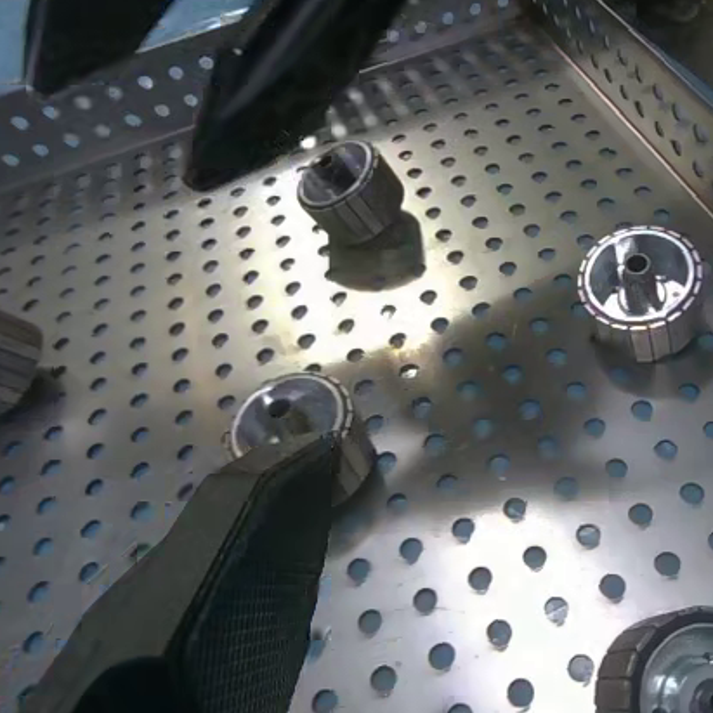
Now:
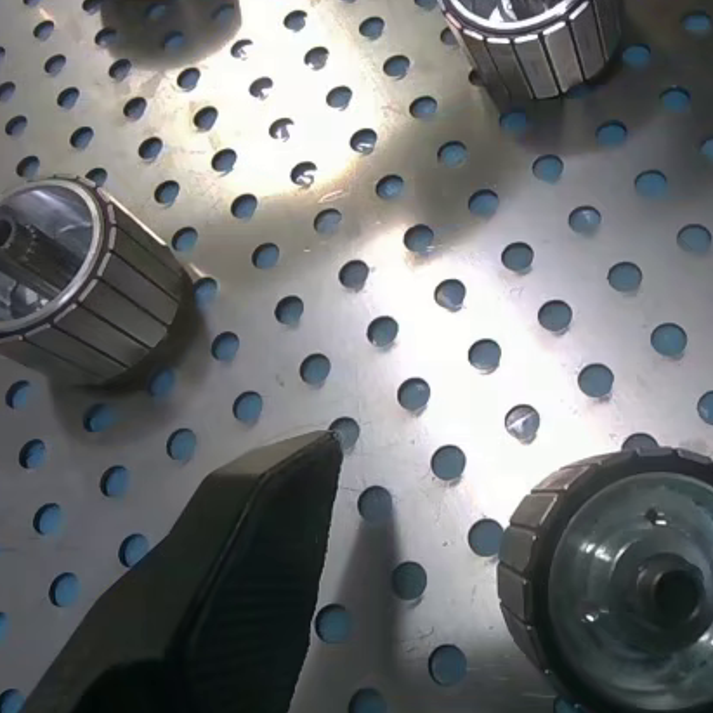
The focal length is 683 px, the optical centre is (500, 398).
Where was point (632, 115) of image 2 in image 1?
[703, 381]
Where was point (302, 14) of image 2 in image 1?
[473, 279]
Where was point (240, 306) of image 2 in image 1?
[411, 476]
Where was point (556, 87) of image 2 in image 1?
[651, 356]
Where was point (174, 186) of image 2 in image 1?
[370, 384]
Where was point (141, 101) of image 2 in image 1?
[351, 322]
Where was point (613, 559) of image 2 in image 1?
[680, 680]
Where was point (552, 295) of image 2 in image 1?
[639, 499]
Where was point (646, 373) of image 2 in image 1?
[703, 564]
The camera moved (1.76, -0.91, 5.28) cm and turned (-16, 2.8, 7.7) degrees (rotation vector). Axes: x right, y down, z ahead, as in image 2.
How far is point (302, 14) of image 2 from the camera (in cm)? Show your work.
In image 1: (473, 279)
Lens distortion: too large to triangulate
Depth ≈ 16.0 cm
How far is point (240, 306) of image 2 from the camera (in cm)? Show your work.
In image 1: (411, 476)
Lens distortion: small
With the camera's turn undone = (411, 476) rotated by (16, -2.8, -7.7) degrees = (375, 298)
Shift in x = 375 - 240 = 135 px
Pixels from centre = 375 - 500 = -125 px
Depth = (focal length × move right - pixels from centre × move ahead) / shift = (683 × 1.76 - (-125) × 5.28) / 135 = (1202.08 - (-660)) / 135 = 1862.08 / 135 = 13.8 cm
